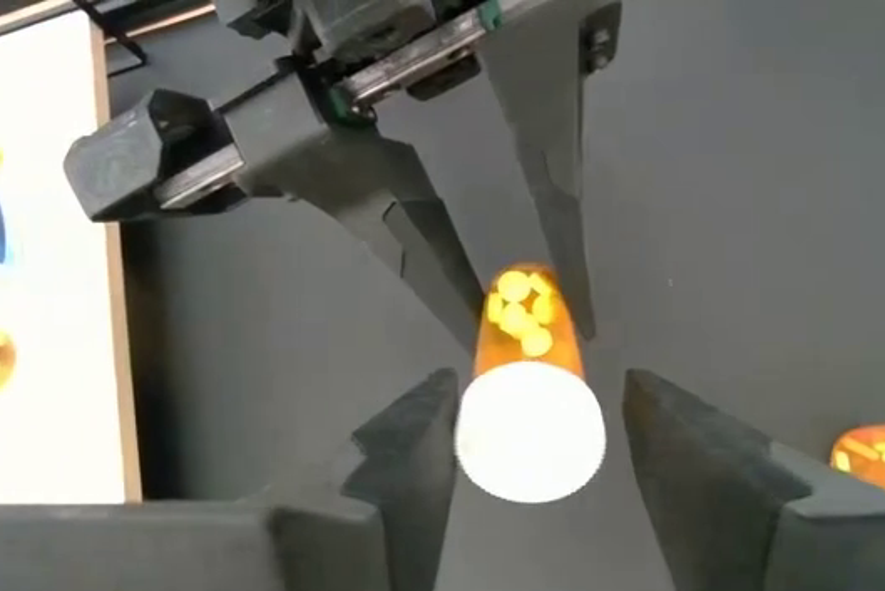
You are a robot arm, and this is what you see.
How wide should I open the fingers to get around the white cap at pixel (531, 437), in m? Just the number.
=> 0.025
